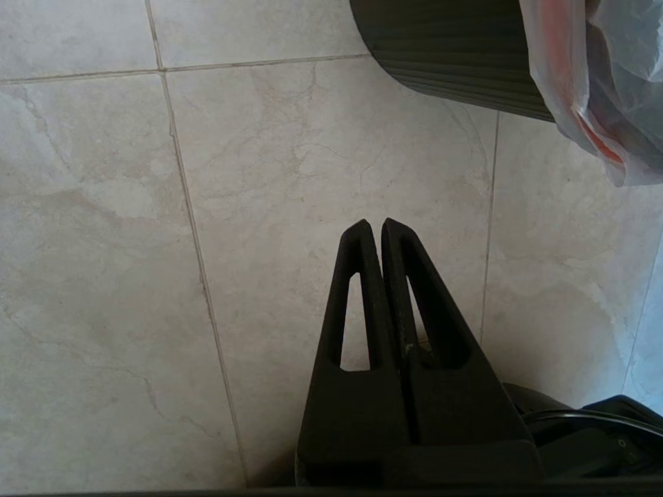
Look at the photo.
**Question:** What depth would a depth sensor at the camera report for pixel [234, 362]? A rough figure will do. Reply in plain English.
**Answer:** The z-distance from the camera to pixel [234, 362] is 438mm.

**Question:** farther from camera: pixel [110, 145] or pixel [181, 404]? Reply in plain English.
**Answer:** In this photo, of pixel [110, 145] and pixel [181, 404], the more distant one is pixel [181, 404].

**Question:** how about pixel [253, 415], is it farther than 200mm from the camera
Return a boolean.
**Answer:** True

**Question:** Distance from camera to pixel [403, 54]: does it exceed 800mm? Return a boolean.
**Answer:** False

